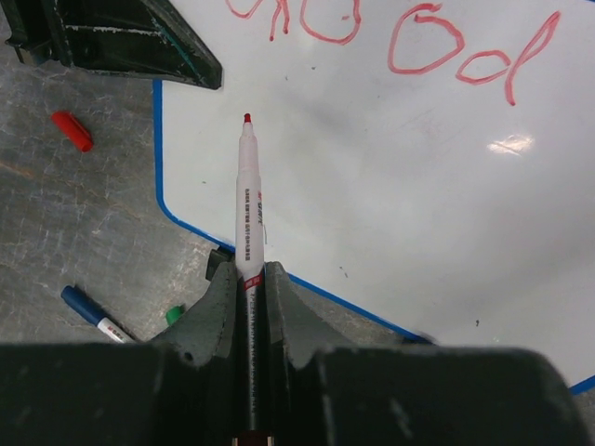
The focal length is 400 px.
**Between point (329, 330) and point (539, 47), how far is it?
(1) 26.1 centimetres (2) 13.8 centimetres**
(2) 13.8 centimetres

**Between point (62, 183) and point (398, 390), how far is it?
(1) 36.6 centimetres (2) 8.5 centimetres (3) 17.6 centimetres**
(1) 36.6 centimetres

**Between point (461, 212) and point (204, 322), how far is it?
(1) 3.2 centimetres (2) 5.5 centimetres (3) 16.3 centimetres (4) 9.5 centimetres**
(3) 16.3 centimetres

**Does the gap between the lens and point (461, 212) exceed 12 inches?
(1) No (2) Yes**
(1) No

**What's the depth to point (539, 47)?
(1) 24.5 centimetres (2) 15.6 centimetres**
(2) 15.6 centimetres

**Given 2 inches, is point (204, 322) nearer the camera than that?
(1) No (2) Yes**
(1) No

